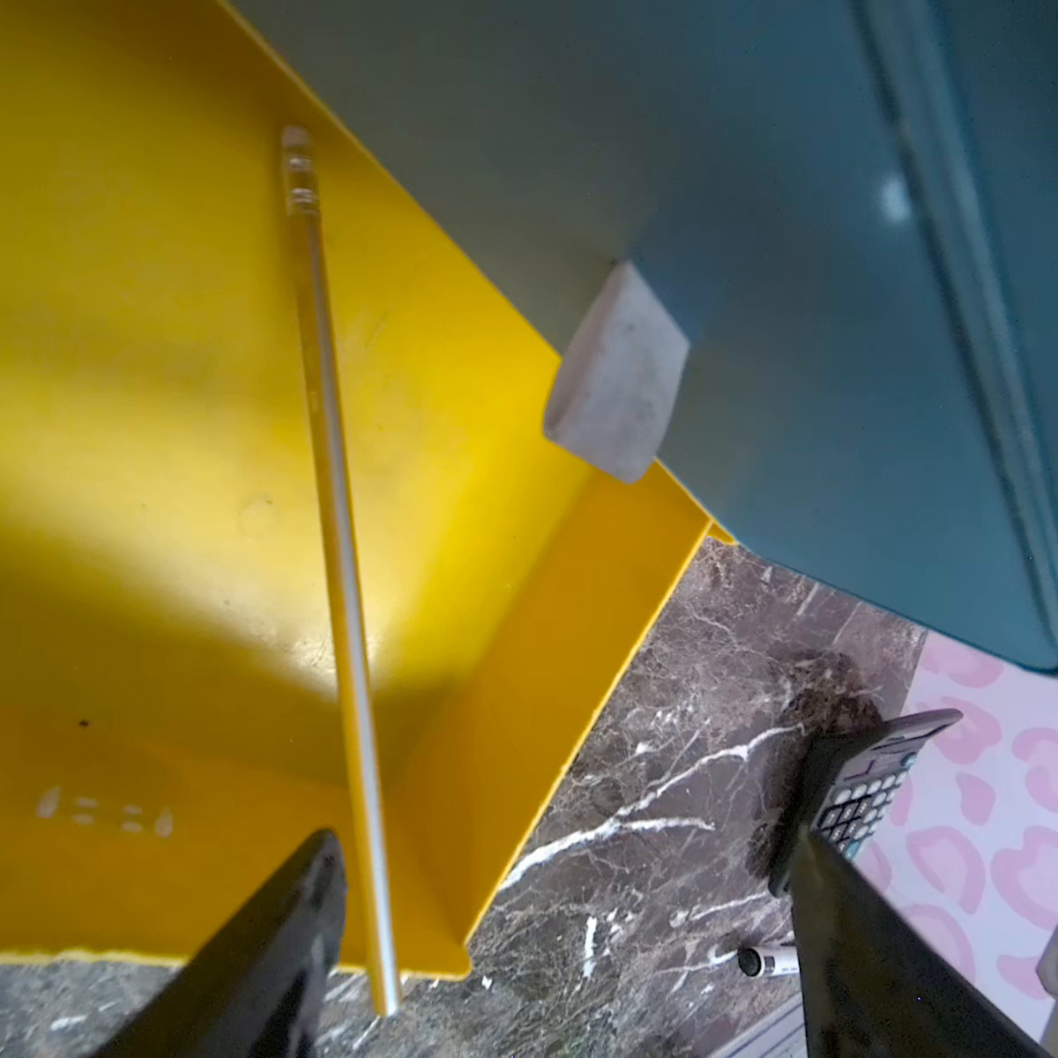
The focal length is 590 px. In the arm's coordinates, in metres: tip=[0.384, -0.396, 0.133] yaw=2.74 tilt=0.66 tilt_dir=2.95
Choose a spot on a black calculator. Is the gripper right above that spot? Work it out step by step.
Black calculator: at (853, 769)
Where the gripper would land: (341, 604)
Gap right in the image ≈ 0.287 m
Gap up in the image ≈ -0.182 m
Image right, in the arm's axes = (cos(yaw), sin(yaw)) = (cos(2.74), sin(2.74)) = (-0.920, 0.391)
Image up, in the arm's axes = (-sin(yaw), cos(yaw)) = (-0.391, -0.920)
Move = gap right × image right + gap up × image up = 0.287 × (-0.920, 0.391) + (-0.182) × (-0.391, -0.920) = (-0.193, 0.280) m
Goal = tip + move = (0.384, -0.396) + (-0.193, 0.280) = (0.191, -0.116) m
Distance to move = √((-0.193)² + 0.280²) = 0.340 m
Lined up (within 0.02 m)? 0.340 ≥ 0.02, so no
